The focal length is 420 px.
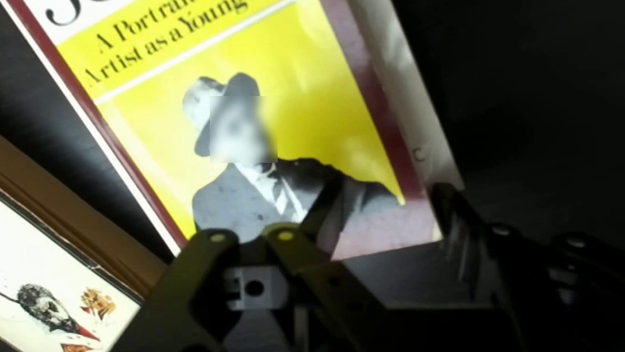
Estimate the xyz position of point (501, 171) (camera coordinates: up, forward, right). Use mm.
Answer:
(2, 172, 76)

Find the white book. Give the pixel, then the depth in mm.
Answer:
(417, 115), 148 mm

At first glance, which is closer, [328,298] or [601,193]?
[328,298]

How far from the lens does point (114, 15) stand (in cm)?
13.9

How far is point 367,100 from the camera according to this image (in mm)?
141

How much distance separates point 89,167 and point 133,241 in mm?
43

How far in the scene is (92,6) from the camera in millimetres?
140

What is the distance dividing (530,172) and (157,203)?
15.1 cm

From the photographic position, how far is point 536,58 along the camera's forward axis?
152 millimetres

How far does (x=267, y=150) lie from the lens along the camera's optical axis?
0.154m

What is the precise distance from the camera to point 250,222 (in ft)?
0.545

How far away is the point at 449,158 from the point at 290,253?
0.248 feet

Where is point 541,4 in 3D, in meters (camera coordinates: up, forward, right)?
(0.058, 0.144, 0.078)

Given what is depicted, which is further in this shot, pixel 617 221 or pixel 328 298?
pixel 617 221

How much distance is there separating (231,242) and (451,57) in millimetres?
104

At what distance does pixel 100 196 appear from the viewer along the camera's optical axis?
0.668 ft

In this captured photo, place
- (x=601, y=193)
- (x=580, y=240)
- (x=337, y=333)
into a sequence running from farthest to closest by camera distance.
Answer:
(x=601, y=193)
(x=580, y=240)
(x=337, y=333)

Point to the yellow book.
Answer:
(256, 104)

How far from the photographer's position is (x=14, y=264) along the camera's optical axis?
213 mm
